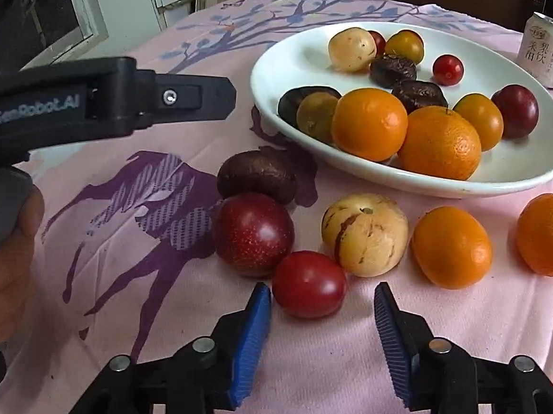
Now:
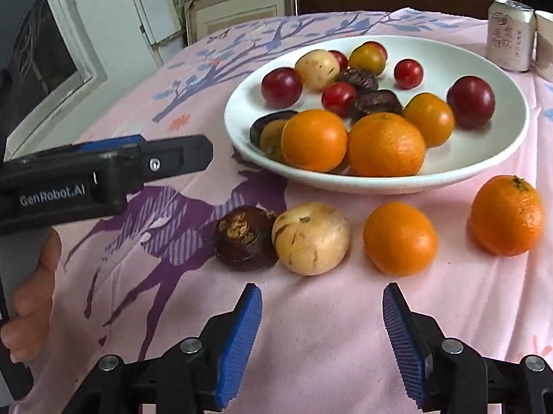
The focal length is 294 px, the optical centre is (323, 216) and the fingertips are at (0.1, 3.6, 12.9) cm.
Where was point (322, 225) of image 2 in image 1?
[391, 219]
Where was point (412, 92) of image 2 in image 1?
[453, 90]
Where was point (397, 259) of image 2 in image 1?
[453, 268]
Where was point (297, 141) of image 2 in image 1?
[354, 120]
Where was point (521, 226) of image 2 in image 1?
out of view
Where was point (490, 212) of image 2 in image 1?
[541, 231]
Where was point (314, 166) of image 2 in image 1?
[366, 152]
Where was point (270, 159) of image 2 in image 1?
[309, 136]
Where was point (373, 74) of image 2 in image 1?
[413, 64]
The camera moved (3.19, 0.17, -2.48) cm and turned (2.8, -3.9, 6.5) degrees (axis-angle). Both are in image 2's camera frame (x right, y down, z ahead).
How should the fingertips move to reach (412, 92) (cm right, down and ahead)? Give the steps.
Same point in image 1: (453, 90)
Lens distortion: too large to triangulate
Estimated depth ≈ 25.1 cm
Right of the camera ≈ 8.4 cm
Down from the camera ≈ -11.7 cm
Offset = (right, down, depth) - fingertips = (8.4, -11.7, 25.1) - (0.1, 3.6, 12.9) = (8.3, -15.3, 12.2) cm
Is that point where the fingertips would close? no
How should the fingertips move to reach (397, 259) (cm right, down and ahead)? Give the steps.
Same point in image 1: (453, 268)
Lens distortion: too large to triangulate
Estimated depth ≈ 13.6 cm
Right of the camera = (x - centre x) · depth / focal length = (397 - 323) · 13.6 / 294 = 3.4 cm
Down from the camera = (y - centre y) · depth / focal length = (259 - 216) · 13.6 / 294 = 2.0 cm
Offset = (right, down, depth) - fingertips = (3.4, 2.0, 13.6) - (0.1, 3.6, 12.9) = (3.3, -1.6, 0.7) cm
Is that point where the fingertips would close? maybe
